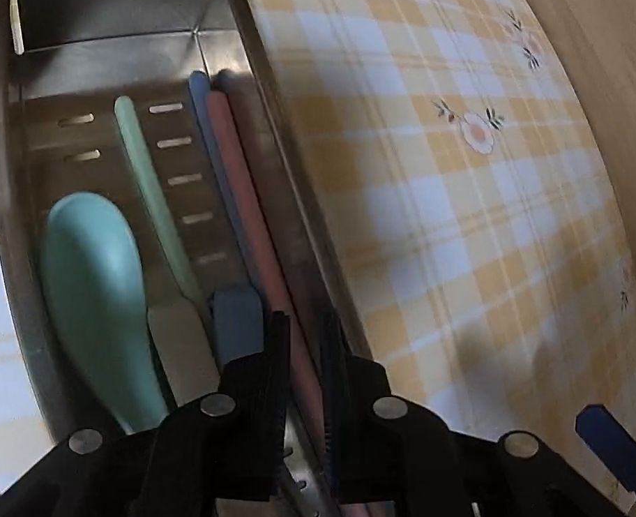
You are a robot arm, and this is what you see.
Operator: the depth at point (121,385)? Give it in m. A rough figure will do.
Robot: ~0.12 m.
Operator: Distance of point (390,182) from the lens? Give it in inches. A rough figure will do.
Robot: ~8 in.
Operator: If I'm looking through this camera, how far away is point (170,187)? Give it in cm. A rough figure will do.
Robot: ~15 cm.
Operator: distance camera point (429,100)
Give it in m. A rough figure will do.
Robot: ~0.23 m.
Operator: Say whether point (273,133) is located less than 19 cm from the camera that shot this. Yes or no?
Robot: Yes.
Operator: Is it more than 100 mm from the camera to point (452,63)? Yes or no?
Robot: Yes.
